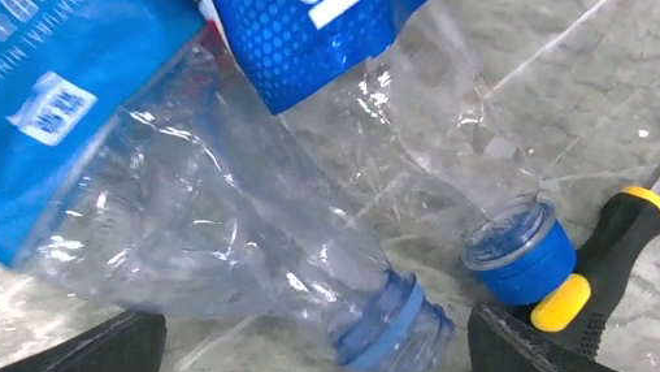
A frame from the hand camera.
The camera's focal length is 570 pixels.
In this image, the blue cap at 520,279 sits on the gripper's right.
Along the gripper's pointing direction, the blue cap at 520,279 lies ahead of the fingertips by 2.3 centimetres.
